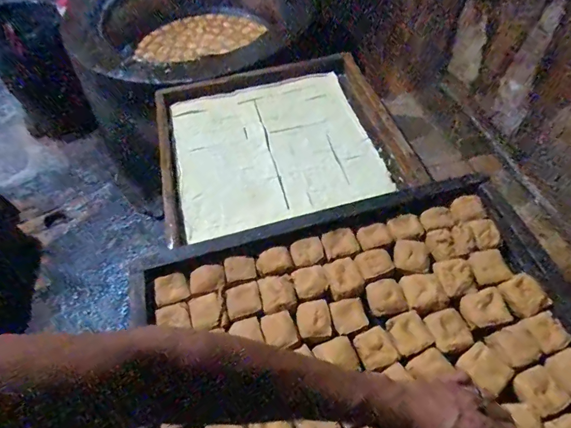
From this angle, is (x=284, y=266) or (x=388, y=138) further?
(x=388, y=138)

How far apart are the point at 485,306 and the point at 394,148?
0.533 meters

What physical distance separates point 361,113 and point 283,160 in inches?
11.55

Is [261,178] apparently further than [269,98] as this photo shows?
No

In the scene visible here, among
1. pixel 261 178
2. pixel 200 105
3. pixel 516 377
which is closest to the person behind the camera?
pixel 516 377

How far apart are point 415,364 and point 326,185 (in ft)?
1.641

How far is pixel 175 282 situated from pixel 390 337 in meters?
0.316

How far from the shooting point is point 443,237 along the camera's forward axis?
1.884ft

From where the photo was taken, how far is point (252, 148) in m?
0.960

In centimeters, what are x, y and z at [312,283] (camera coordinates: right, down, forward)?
(3.9, 10.2, 53.9)

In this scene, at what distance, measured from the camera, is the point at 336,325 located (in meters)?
0.504

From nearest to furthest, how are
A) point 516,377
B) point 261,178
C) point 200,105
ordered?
point 516,377 < point 261,178 < point 200,105

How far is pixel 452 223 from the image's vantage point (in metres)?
0.589

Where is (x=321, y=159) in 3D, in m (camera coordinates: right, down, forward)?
(0.094, -0.142, 0.950)

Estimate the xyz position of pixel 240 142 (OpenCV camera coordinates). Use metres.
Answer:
(-0.121, -0.192, 0.970)

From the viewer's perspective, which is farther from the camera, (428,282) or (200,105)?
(200,105)

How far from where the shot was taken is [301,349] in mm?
494

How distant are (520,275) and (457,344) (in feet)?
0.483

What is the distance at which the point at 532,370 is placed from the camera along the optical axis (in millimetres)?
471

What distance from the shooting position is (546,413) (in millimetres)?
441

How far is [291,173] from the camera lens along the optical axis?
0.917 m

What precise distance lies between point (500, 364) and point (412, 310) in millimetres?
119

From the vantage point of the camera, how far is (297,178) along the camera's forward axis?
2.988 feet
